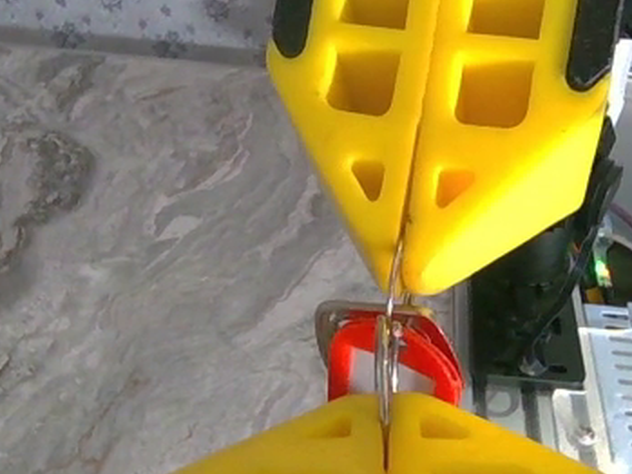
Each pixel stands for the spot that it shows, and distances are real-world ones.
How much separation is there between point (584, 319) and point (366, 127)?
1.384 feet

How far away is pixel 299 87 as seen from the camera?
0.342 ft

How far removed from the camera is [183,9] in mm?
756

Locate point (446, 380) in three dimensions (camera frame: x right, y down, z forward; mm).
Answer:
(19, 21, 105)

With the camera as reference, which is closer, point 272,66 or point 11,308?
point 272,66

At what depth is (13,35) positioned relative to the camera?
0.81 m

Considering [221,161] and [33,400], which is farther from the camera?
[221,161]

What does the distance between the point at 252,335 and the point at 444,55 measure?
38.1cm

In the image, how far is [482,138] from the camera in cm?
9.7

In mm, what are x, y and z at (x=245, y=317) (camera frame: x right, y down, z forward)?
(-45, 52, 476)

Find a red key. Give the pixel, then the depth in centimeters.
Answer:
[430,366], 10.4 centimeters

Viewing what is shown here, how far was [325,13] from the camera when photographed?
10.4 cm

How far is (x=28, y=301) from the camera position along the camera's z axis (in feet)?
1.59

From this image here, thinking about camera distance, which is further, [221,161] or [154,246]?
[221,161]

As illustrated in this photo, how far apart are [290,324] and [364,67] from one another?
376mm

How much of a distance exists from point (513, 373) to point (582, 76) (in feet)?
1.20

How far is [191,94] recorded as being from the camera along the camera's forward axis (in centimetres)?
66.2

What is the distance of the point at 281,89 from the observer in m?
0.10
